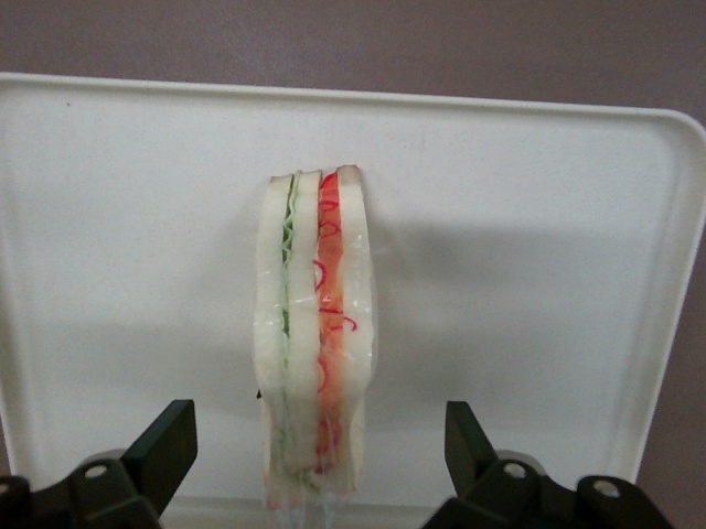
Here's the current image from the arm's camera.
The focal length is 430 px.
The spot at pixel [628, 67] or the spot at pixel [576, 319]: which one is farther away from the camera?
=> My answer is the spot at pixel [576, 319].
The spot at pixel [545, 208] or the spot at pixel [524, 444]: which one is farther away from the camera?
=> My answer is the spot at pixel [524, 444].
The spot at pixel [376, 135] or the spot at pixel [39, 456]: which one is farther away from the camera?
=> My answer is the spot at pixel [39, 456].
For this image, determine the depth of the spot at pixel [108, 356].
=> Maybe 9.7 inches.
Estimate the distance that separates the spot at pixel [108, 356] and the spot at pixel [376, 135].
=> Straight line: 7.8 inches.
